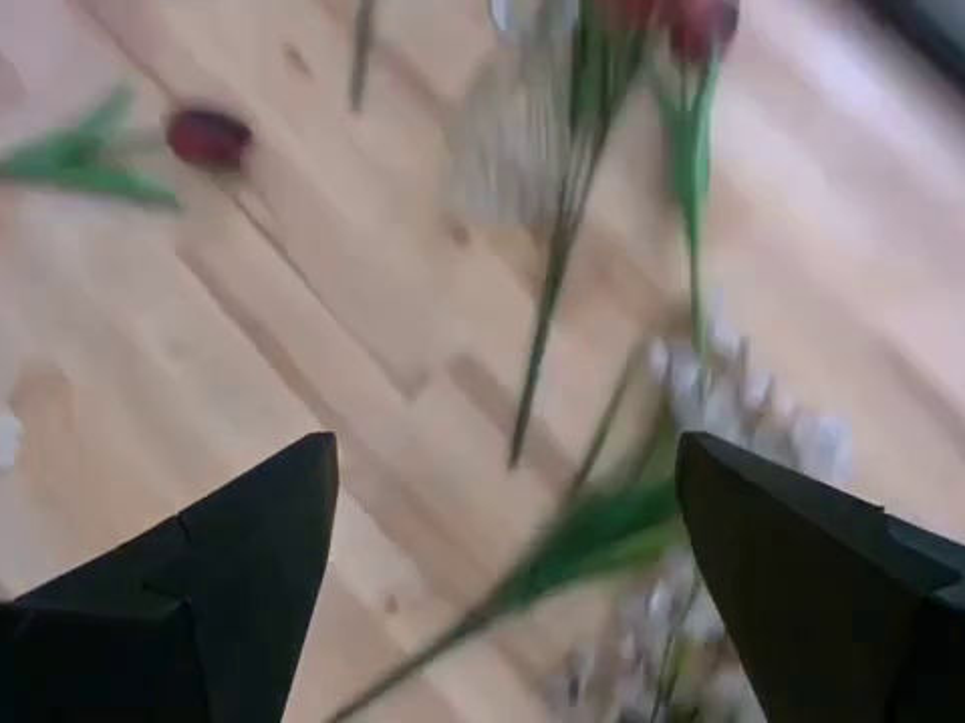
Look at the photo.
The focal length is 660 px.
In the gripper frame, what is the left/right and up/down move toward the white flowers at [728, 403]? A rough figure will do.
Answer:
right by 13 cm, then down by 10 cm
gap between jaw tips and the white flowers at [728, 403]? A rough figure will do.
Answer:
~28 cm
